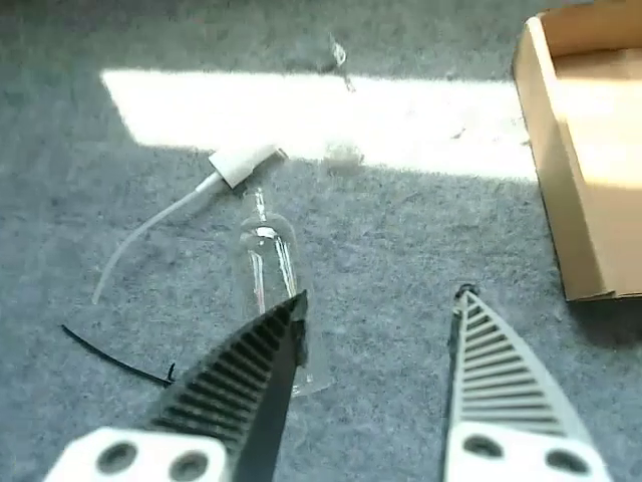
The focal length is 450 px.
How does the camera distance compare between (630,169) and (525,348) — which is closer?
(525,348)

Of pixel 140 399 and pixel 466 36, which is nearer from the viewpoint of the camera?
pixel 140 399

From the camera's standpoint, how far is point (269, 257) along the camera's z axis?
0.264 metres

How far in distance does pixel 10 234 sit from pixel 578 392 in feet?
1.118

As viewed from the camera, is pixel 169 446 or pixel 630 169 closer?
pixel 169 446

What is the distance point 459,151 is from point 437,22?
0.090 metres

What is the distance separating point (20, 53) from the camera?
32.3cm

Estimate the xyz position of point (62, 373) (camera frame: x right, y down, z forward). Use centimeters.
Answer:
(-14.8, 7.6, 26.0)

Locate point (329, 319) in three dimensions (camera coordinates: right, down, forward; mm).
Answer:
(5, 44, 251)

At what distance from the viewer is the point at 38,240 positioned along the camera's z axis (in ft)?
0.930

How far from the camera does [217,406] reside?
0.090 m

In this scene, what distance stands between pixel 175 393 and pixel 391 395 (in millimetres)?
169

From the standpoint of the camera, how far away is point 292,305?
0.426ft

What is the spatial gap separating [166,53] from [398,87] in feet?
0.521

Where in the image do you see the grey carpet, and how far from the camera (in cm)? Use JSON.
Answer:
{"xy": [401, 231], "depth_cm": 26.0}

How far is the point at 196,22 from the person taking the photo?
0.312 meters

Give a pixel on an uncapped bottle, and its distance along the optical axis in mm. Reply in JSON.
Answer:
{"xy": [263, 265], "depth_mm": 263}

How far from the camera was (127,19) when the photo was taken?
0.320 meters

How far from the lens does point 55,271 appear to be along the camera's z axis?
27.7 cm
